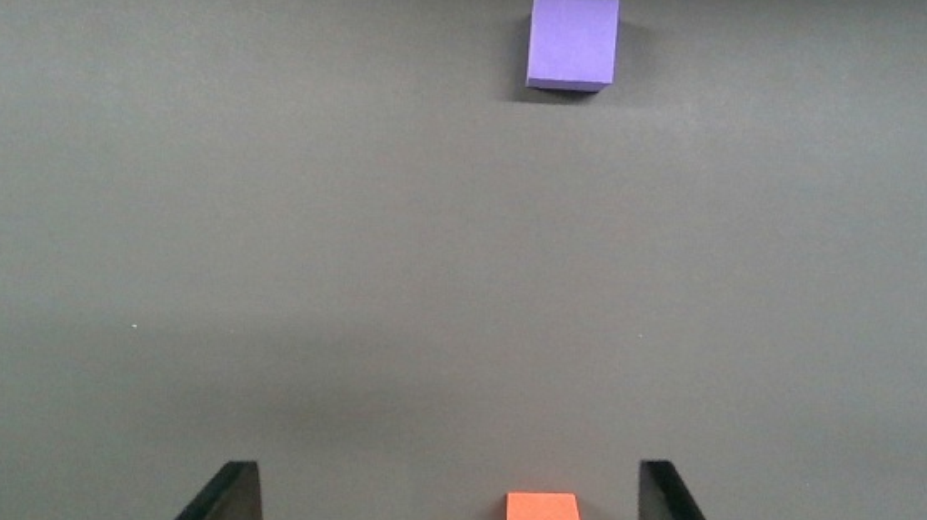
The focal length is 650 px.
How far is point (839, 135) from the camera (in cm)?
52.3
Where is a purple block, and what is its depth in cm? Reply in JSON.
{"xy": [572, 29], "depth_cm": 46.6}
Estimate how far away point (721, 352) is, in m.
0.552
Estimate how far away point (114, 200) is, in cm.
55.9
